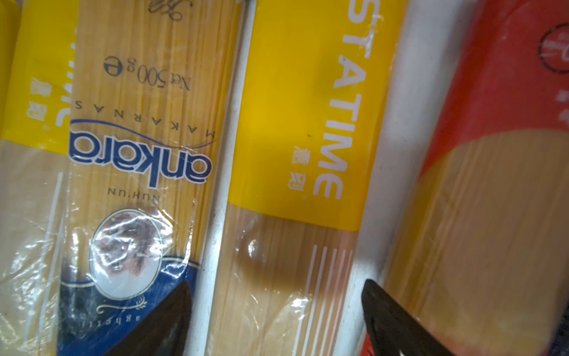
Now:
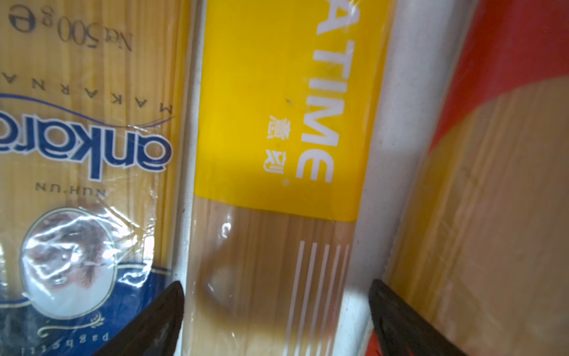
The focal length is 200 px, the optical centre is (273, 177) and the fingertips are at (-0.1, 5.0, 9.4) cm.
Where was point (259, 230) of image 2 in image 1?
[281, 234]
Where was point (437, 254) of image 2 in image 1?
[423, 261]
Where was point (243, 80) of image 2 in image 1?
[275, 118]
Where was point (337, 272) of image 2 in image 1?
[342, 271]
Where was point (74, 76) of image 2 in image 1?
[145, 108]
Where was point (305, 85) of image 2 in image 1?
[323, 125]
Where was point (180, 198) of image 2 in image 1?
[213, 205]
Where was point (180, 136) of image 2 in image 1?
[217, 155]
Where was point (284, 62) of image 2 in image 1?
[307, 106]
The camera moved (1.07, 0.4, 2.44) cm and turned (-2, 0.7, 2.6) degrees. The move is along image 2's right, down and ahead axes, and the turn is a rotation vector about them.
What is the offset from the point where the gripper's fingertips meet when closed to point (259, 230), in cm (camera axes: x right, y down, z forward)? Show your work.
In image 1: (281, 234)
Lens distortion: small
With the camera's turn undone = (281, 234) rotated by (2, -0.7, -2.6) degrees = (281, 226)
Disparity in x = 281 − 259 = 22 px
Pixels from centre = 281 − 273 = 8 px
Depth = (focal length × move right − pixels from centre × move ahead) / disparity = (200 × 1.07 − 8 × 2.44) / 22 = (214 − 19.52) / 22 = 194.48 / 22 = 8.8 cm
Right of the camera = (x − centre x) × depth / focal length = (259 − 273) × 8.8 / 200 = -0.6 cm
Down from the camera = (y − centre y) × depth / focal length = (230 − 177) × 8.8 / 200 = 2.3 cm
Offset = (right, down, depth) − fingertips = (-0.6, 2.3, 8.8) − (-0.1, 5.0, 9.4) = (-0.5, -2.7, -0.6) cm
If I closed now, would that point be between the fingertips? no
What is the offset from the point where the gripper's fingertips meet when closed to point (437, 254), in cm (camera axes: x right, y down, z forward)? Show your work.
In image 1: (423, 261)
Lens distortion: small
With the camera's turn undone = (423, 261) rotated by (2, -0.7, -2.6) degrees = (421, 246)
Disparity in x = 421 − 437 = -16 px
Pixels from centre = 421 − 273 = 148 px
Depth = (focal length × move right − pixels from centre × move ahead) / disparity = (200 × 1.07 − 148 × 2.44) / (-16) = (214 − 361.12) / (-16) = -147.12 / (-16) = 9.2 cm
Right of the camera ≈ 7.6 cm
Down from the camera ≈ 3.4 cm
Offset = (right, down, depth) − fingertips = (7.6, 3.4, 9.2) − (-0.1, 5.0, 9.4) = (7.7, -1.6, -0.2) cm
If I closed now, would that point be between the fingertips? no
